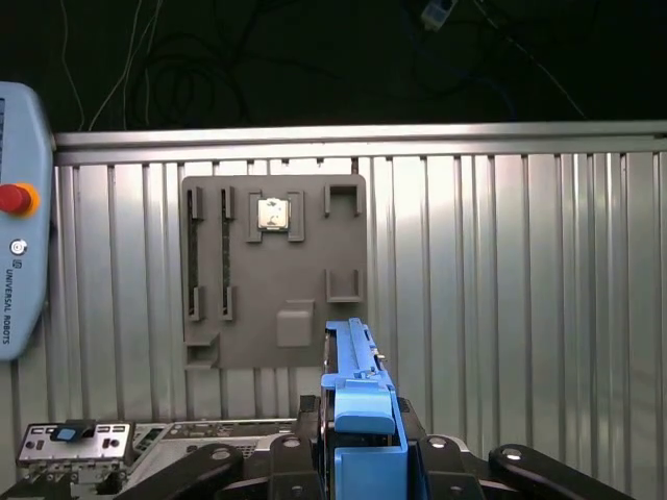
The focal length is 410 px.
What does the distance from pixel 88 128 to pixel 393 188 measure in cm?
122.9

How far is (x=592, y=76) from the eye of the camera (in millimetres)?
1339

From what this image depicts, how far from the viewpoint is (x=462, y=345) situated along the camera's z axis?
0.484m

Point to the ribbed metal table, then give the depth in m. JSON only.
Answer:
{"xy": [500, 272], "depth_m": 0.485}

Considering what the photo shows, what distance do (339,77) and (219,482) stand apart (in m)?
1.368

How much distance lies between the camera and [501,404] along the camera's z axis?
0.486 m

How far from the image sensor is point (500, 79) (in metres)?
1.330

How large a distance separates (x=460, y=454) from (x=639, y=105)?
1.674 meters

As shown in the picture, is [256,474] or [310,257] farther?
[310,257]

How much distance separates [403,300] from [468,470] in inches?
15.08

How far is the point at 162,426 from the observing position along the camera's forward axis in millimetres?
453

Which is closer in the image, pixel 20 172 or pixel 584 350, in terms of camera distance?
pixel 20 172

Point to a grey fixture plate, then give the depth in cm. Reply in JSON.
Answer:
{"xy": [274, 274], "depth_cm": 46.6}

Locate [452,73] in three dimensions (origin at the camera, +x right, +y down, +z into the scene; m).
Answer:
(0.387, -0.589, 1.325)

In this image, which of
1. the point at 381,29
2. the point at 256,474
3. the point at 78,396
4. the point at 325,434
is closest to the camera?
the point at 256,474

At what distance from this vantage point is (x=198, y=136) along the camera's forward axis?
0.470 m

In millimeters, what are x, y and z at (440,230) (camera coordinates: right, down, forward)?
(125, -29, 482)

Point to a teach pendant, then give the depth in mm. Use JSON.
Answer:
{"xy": [22, 219], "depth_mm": 432}

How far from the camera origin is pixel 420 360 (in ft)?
1.584

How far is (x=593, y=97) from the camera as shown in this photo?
134.2cm

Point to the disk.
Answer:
(354, 358)
